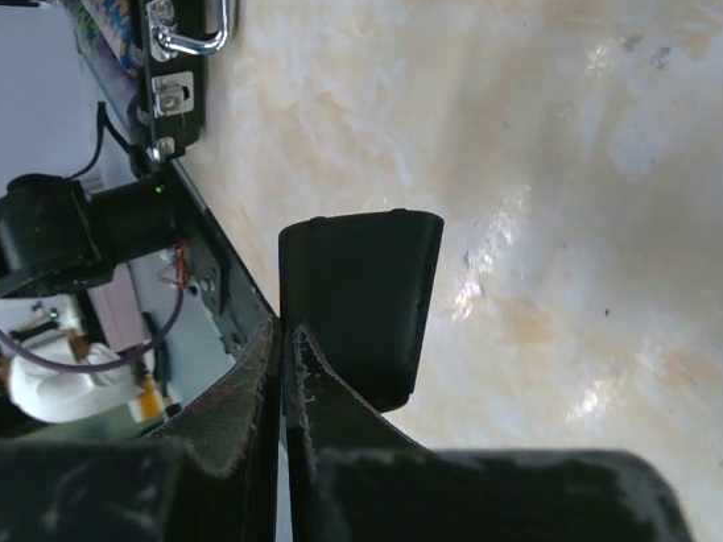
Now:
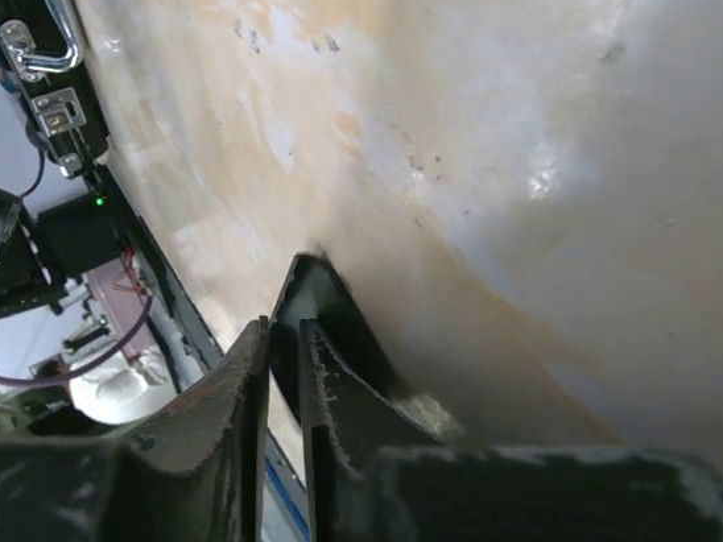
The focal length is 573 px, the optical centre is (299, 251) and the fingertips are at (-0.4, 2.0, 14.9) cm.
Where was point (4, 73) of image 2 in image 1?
[129, 48]
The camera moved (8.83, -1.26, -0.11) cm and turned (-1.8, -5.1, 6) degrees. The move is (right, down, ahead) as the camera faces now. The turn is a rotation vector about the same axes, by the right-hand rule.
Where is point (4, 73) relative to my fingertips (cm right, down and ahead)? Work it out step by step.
In image 1: (129, 48)
Lens distortion: small
Corrected for the turn = (129, 48) rotated by (1.8, 5.1, -6) degrees = (161, 49)
Parallax in x = 161 − 4 = 157 px
Pixels from centre = 161 − 299 = -138 px
Depth = (focal length × move right − pixels from centre × move ahead) ÷ parallax = (573 × 8.83 − (-138) × (-0.11)) ÷ 157 = (5059.59 − 15.18) ÷ 157 = 5044.41 ÷ 157 = 32.1 cm
Right of the camera ≈ -16.7 cm
Down from the camera ≈ -10.1 cm
From the fingertips = (right, down, depth) − fingertips = (-16.7, -10.1, 32.1) − (-0.4, 2.0, 14.9) = (-16.3, -12.1, 17.2) cm
Between the fingers? no
